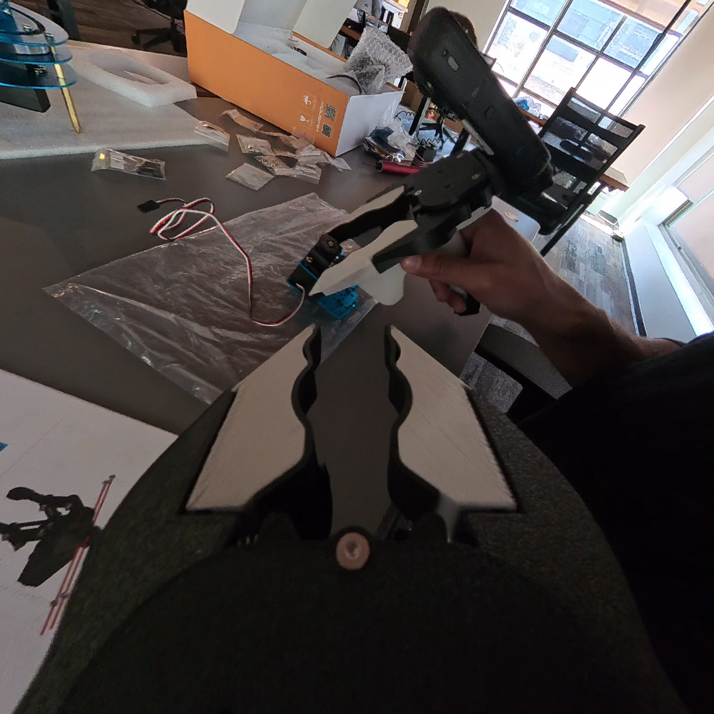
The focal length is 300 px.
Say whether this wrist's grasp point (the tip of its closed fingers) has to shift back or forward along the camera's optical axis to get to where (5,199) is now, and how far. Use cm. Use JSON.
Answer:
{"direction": "forward", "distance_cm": 8.3}

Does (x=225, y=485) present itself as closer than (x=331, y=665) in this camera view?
No

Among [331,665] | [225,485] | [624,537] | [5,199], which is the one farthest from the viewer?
[5,199]

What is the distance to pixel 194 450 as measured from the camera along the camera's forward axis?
74 millimetres

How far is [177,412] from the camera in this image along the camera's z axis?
181 mm

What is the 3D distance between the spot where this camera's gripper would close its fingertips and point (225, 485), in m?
0.101

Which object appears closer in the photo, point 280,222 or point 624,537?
point 624,537

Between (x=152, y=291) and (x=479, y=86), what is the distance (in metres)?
0.253

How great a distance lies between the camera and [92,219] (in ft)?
0.830

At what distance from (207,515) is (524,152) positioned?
24.9cm

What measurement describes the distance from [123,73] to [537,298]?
2.092 feet

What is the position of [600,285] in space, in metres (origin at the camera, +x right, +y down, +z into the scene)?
(2.354, -0.692, 2.898)

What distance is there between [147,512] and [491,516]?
0.230ft

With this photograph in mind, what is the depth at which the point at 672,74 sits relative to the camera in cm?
377.5

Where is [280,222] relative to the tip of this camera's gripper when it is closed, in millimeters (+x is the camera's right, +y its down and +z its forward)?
(-87, -138, 188)

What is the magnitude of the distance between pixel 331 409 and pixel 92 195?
0.955ft

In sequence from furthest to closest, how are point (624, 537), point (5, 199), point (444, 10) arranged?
point (5, 199) → point (624, 537) → point (444, 10)

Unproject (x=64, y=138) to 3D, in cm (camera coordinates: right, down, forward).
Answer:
(-29.2, -21.8, 29.9)

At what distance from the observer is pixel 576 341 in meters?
0.264

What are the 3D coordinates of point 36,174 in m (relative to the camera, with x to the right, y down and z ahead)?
(-0.281, -0.160, 0.263)

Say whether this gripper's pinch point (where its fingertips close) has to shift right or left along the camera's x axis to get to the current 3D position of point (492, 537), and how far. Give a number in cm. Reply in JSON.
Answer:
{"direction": "right", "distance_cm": 2.6}

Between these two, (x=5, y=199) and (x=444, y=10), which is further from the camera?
(x=5, y=199)

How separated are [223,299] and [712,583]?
0.343 metres

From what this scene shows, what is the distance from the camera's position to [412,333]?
0.300 meters

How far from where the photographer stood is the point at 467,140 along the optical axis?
3.767 feet

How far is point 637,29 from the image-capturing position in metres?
3.835

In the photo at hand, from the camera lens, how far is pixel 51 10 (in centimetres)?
100.5
